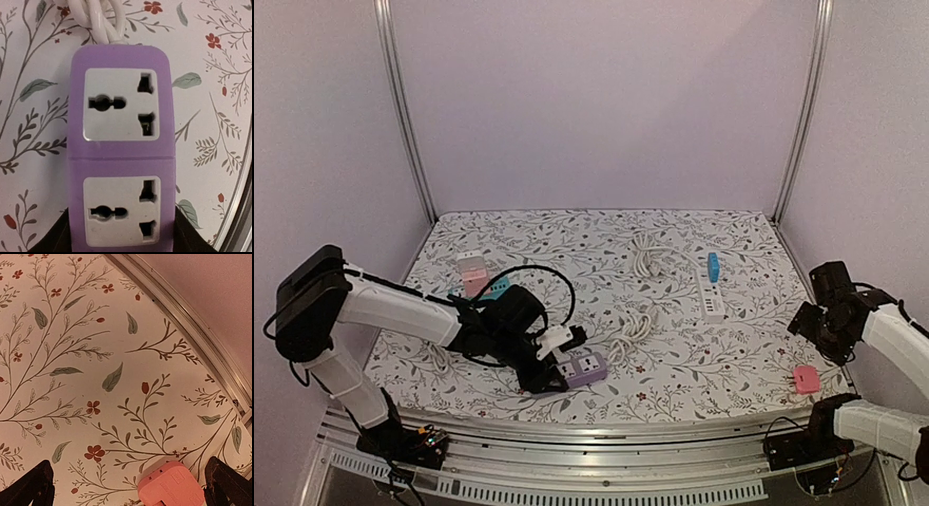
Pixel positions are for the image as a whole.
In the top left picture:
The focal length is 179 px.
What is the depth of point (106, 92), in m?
0.08
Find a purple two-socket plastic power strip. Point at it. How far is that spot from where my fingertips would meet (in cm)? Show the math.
Where the fingertips would meet: pixel (122, 216), depth ≈ 9.3 cm
Purple two-socket plastic power strip: pixel (121, 152), depth ≈ 7.8 cm
Ahead = object depth - fingertip depth = 7.8 - 9.3 = -1.5 cm
Right of the fingertips ≈ -0.1 cm
Down from the fingertips ≈ -4.0 cm
Straight-line distance = sqrt(ahead^2 + right^2 + down^2) = sqrt((-1.5)^2 + (-0.1)^2 + (-4.0)^2) = 4.3 cm
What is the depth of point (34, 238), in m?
0.09
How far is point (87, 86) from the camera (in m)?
0.08
